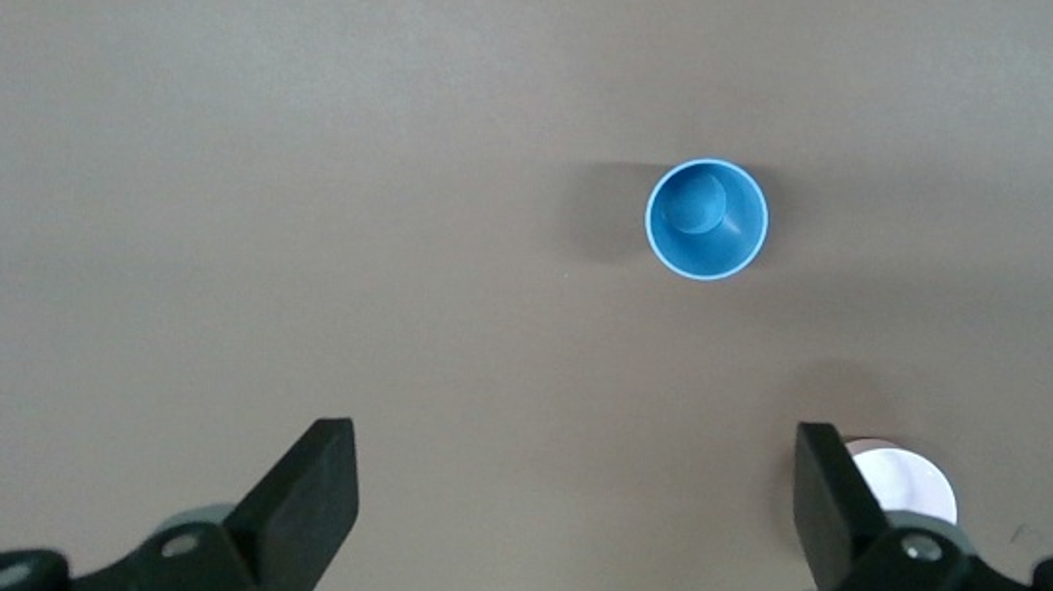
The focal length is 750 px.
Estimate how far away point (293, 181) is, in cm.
60.7
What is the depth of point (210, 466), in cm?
62.8
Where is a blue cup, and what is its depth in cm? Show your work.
Location: (707, 214)
Opposite edges: (645, 220), (767, 220)
Apparent size = 767 - 645 = 122 px
Actual size ≈ 9.6 cm
Distance from the camera = focal length · actual size / apparent size = 750 · 9.6 / 122 = 59.0 cm
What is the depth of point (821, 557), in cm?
12.7
